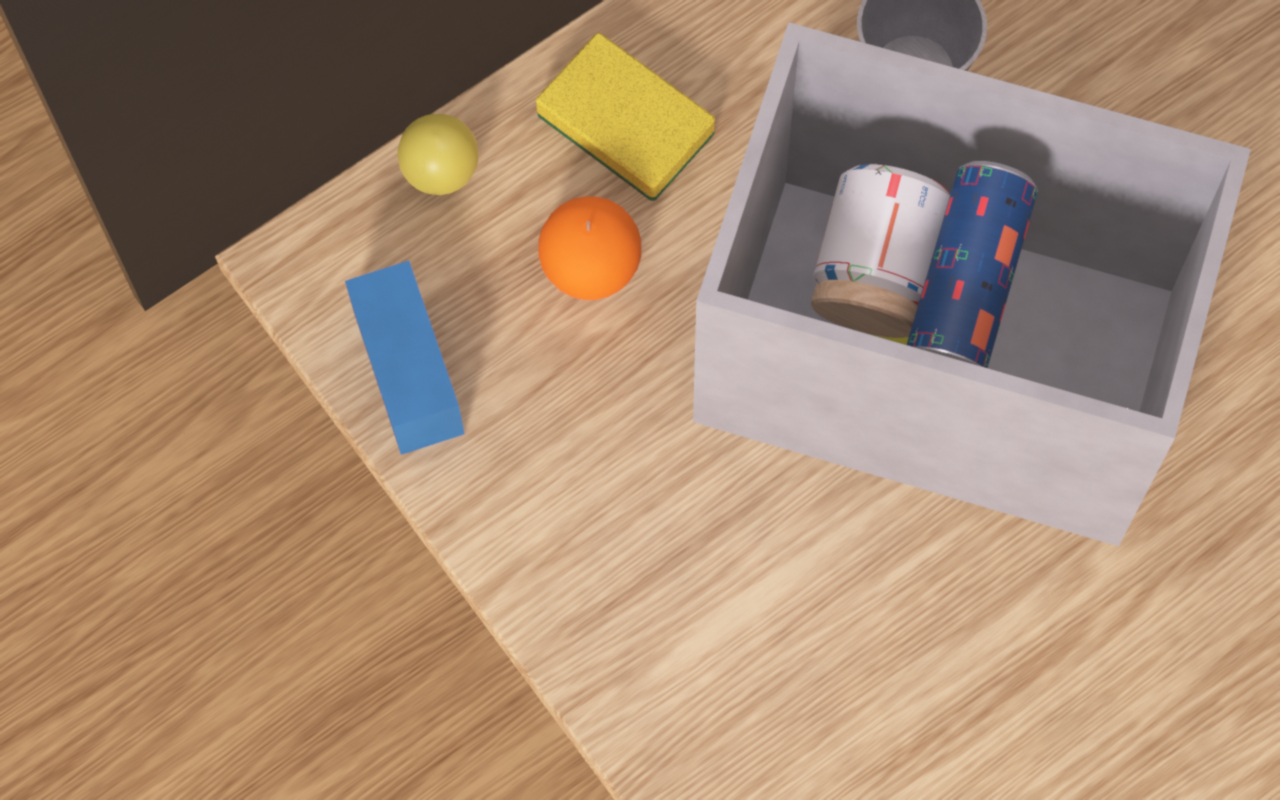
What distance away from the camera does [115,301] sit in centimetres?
267.5

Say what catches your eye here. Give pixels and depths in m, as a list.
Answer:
- can (974,262): 1.736 m
- block (405,357): 1.861 m

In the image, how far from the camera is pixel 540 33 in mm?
2730

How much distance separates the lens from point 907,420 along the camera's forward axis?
1775 mm

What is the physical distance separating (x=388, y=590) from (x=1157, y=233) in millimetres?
966

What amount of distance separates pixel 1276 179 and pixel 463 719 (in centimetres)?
94.6

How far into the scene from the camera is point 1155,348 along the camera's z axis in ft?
6.29

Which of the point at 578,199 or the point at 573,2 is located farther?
the point at 573,2

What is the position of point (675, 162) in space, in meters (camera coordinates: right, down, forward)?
(0.025, -0.166, 1.944)

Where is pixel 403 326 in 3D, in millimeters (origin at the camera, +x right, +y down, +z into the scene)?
(-159, -49, 1868)

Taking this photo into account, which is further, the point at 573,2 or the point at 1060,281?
the point at 573,2

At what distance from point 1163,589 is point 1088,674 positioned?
3.12 inches

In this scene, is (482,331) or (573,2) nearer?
(482,331)

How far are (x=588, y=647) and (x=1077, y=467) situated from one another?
347mm

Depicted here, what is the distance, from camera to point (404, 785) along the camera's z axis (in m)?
2.51

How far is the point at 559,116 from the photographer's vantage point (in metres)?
1.96

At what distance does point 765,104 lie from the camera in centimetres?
174.3

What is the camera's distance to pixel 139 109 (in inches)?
92.52
